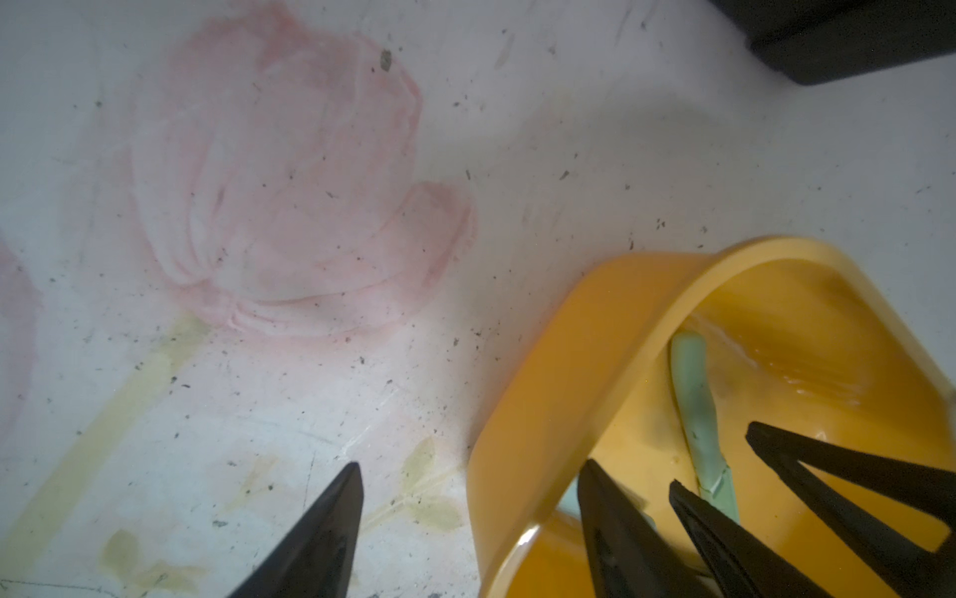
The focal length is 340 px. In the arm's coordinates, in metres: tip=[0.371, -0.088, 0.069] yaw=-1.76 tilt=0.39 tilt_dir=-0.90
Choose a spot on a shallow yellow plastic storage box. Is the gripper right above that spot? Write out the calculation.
Shallow yellow plastic storage box: pixel (818, 364)
Where the gripper would land: (440, 393)
Offset right in the image ≈ 0.188 m
Offset up in the image ≈ 0.002 m
Image right, in the arm's axes = (cos(yaw), sin(yaw)) = (cos(-1.76), sin(-1.76)) = (-0.188, -0.982)
Image up, in the arm's axes = (-sin(yaw), cos(yaw)) = (0.982, -0.188)
Move = offset right × image right + offset up × image up = 0.188 × (-0.188, -0.982) + 0.002 × (0.982, -0.188) = (-0.033, -0.185) m
Goal = tip + move = (0.371, -0.088) + (-0.033, -0.185) = (0.338, -0.273) m
Distance to move = √((-0.033)² + (-0.185)²) = 0.188 m
Lined up (within 0.02 m)? 0.188 ≥ 0.02, so no
